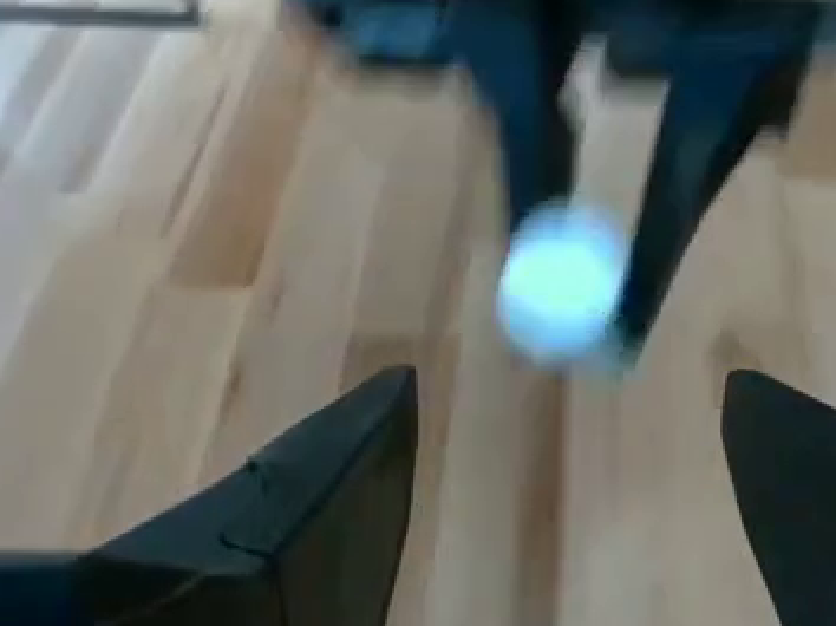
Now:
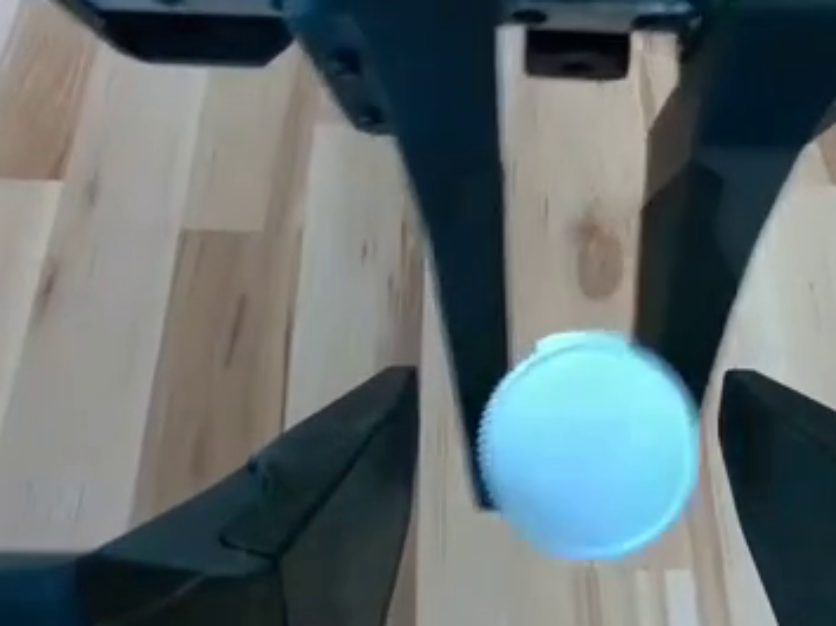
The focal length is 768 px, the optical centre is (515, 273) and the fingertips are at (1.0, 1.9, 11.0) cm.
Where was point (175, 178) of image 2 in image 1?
[349, 282]
